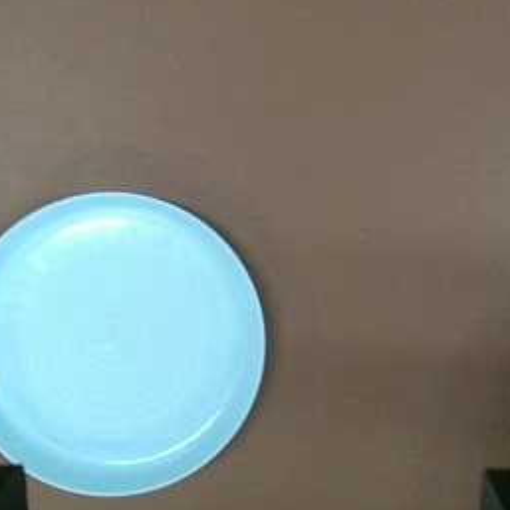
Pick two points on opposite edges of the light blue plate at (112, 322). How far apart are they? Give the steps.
Real size: about 18.6 cm
Opposite edges: (111, 193), (111, 495)
Apparent size = 495 - 193 = 302 px
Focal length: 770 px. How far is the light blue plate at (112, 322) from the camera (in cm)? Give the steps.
Distance from the camera = focal length * real size / apparent size = 770 * 18.6 / 302 = 47.4 cm
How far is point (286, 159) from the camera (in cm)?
49.2
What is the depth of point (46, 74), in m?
0.479
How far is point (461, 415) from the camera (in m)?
0.504
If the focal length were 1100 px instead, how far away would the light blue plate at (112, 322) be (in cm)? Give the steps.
Distance from the camera = focal length * real size / apparent size = 1100 * 18.6 / 302 = 67.7 cm
